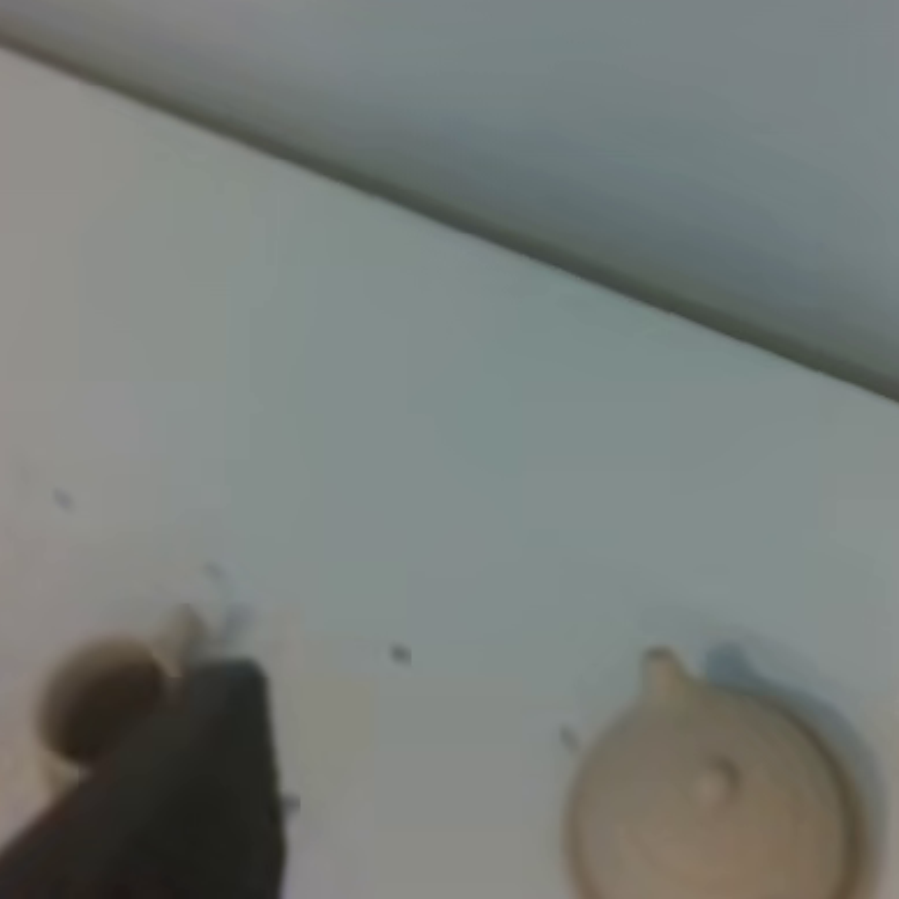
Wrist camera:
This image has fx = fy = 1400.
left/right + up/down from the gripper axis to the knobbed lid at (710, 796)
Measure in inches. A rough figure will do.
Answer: Right by 3 inches; down by 10 inches.
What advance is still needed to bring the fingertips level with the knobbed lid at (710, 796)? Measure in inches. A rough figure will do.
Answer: 12 inches.
